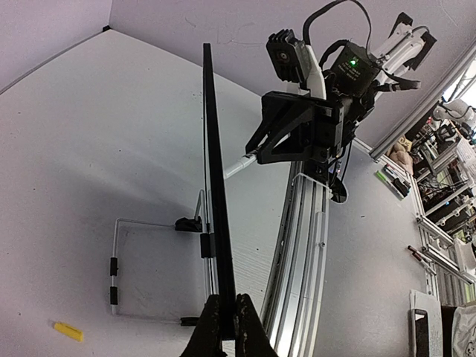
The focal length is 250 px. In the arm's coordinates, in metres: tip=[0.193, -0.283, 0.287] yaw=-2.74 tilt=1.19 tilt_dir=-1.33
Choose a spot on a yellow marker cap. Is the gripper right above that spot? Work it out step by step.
Yellow marker cap: pixel (62, 327)
Spot straight below the gripper: (158, 335)
Error right in the image ~ -0.136 m
Error up in the image ~ -0.019 m (measured parallel to the ground, though from here the point appears above the landing spot)
Image right, in the arm's axes = (cos(yaw), sin(yaw)) = (cos(-2.74), sin(-2.74)) = (-0.920, -0.391)
Image up, in the arm's axes = (-sin(yaw), cos(yaw)) = (0.391, -0.920)
Move = error right * image right + error up * image up = -0.136 * (-0.920, -0.391) + (-0.019) * (0.391, -0.920) = (0.118, 0.071) m
New position = tip + move = (0.193, -0.283) + (0.118, 0.071) = (0.311, -0.212) m
Distance to move = sqrt(0.118**2 + 0.071**2) = 0.138 m
Lined up (within 0.02 m)? 0.138 >= 0.02, so no
